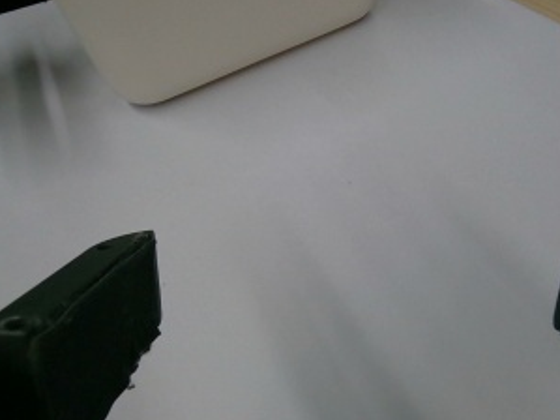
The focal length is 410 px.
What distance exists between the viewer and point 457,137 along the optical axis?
0.862 ft

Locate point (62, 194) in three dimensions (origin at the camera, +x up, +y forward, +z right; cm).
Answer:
(1.1, 29.2, -14.8)

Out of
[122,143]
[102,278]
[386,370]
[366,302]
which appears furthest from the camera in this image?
[122,143]

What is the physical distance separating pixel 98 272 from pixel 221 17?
0.883 feet

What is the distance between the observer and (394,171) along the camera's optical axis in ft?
0.834

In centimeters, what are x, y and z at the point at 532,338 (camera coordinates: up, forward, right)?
(-6.0, 17.9, 11.8)

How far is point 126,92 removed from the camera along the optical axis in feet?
1.039

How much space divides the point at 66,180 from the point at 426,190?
24.5 cm

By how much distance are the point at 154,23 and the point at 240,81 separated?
0.263 ft

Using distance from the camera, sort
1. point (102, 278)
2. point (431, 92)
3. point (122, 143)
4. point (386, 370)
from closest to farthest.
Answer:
point (102, 278), point (386, 370), point (431, 92), point (122, 143)

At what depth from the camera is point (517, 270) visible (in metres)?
0.200

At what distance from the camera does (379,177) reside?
0.253 meters

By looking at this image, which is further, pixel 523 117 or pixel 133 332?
pixel 523 117

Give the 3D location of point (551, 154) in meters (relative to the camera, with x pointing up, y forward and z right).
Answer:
(0.035, 0.241, 0.171)

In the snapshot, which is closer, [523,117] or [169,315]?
[169,315]

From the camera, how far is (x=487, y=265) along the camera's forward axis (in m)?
0.205

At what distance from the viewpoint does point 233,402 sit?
0.190 metres

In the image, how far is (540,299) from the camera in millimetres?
189

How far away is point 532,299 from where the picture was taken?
0.190 meters

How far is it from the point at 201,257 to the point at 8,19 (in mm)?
413

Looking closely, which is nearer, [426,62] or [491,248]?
[491,248]

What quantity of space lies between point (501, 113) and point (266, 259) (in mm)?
190

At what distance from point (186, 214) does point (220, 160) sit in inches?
1.89
